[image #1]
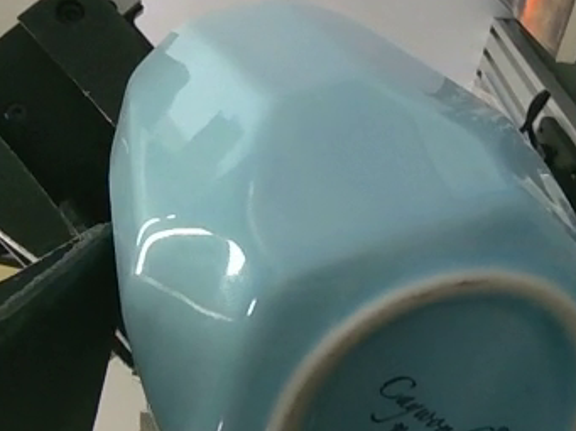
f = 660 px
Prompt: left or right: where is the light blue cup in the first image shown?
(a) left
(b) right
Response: b

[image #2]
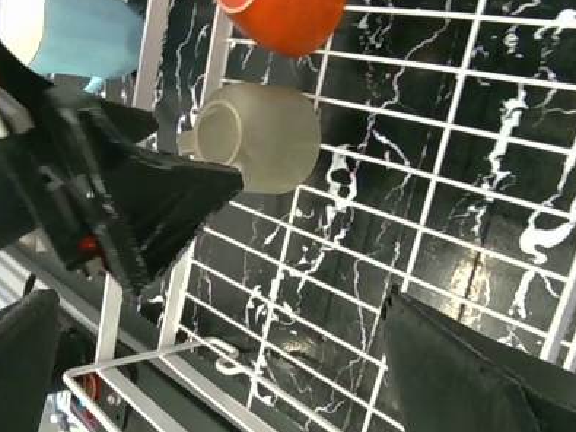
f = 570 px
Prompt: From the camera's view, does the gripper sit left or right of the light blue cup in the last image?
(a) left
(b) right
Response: b

